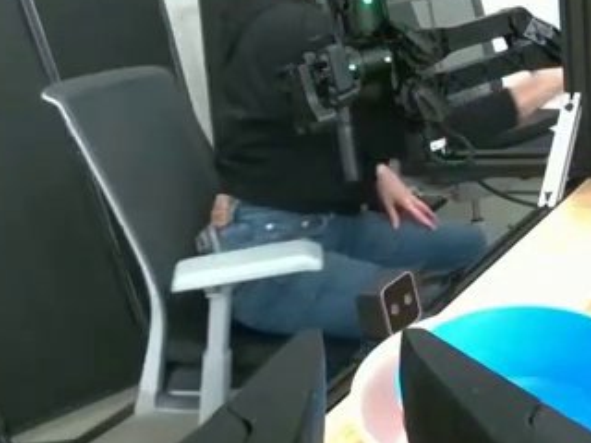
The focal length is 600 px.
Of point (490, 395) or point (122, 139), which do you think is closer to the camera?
point (490, 395)

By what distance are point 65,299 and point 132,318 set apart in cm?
19.7

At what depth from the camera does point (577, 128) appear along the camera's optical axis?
0.73 m

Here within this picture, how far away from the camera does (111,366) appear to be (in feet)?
5.53

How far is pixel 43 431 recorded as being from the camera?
5.101ft

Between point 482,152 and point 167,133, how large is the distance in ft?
1.57

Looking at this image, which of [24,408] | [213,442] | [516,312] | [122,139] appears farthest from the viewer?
[24,408]

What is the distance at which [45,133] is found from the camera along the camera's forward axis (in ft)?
5.23

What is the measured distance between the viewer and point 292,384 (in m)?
0.08

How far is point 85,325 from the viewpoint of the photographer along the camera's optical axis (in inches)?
64.44

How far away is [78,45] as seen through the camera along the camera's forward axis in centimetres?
168.1

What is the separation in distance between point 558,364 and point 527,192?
1.841 feet

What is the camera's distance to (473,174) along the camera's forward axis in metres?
0.91

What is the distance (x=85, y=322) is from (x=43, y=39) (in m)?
0.75

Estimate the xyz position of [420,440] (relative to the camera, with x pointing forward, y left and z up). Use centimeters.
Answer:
(9.0, -1.9, -3.3)

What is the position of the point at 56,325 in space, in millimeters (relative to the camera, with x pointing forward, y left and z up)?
(1587, 625, -274)

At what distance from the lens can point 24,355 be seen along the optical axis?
1540 mm

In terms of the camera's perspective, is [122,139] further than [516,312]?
Yes

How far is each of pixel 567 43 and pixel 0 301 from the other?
4.511 ft

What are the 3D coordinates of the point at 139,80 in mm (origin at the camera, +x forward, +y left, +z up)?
(872, 220, 199)

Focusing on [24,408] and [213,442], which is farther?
[24,408]

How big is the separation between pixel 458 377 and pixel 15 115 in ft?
5.45

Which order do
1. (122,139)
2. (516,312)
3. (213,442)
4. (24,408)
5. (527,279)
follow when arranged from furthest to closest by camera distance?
1. (24,408)
2. (122,139)
3. (527,279)
4. (516,312)
5. (213,442)
